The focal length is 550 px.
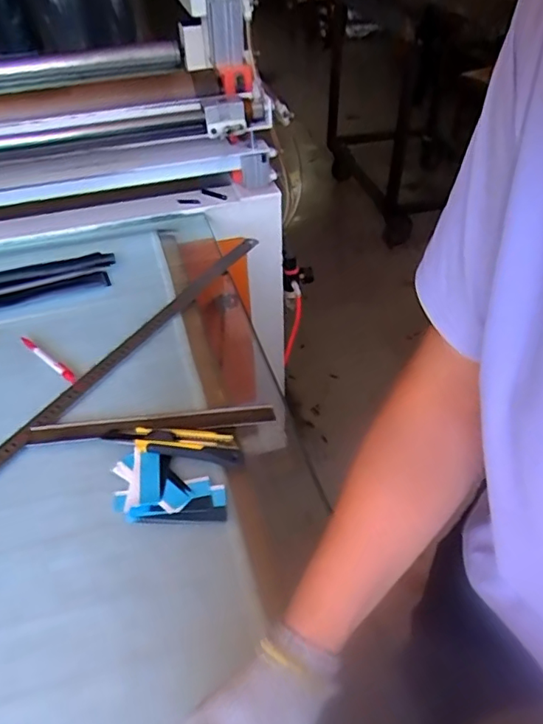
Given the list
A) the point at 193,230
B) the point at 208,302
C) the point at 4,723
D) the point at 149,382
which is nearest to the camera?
the point at 4,723

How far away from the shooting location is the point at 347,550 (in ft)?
1.258

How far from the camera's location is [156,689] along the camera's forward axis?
1.490 feet

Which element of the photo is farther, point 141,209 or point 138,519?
point 141,209

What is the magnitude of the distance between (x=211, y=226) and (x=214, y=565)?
2.513 ft

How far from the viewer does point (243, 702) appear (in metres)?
0.346

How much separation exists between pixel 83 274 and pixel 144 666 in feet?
2.110

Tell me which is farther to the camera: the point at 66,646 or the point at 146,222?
the point at 146,222

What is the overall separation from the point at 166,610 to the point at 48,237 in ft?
2.533

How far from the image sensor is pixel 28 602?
51.5cm

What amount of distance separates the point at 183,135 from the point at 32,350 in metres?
0.500

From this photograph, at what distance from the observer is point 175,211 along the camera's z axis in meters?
1.091

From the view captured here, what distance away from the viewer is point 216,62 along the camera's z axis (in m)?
1.085

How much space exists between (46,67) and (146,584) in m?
1.433

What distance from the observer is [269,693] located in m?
0.347

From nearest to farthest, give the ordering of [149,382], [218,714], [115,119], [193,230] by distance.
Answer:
[218,714], [149,382], [115,119], [193,230]

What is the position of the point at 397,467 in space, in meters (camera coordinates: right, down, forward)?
(0.091, 0.076, 0.397)

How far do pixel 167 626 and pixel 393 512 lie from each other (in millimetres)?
241

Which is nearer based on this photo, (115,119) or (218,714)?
(218,714)

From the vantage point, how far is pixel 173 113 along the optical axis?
3.299ft

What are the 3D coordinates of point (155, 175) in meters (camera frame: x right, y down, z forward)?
(-0.223, -0.358, 1.057)

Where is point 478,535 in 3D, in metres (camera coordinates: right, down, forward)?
(0.176, 0.148, 0.468)

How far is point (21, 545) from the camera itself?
0.561 meters
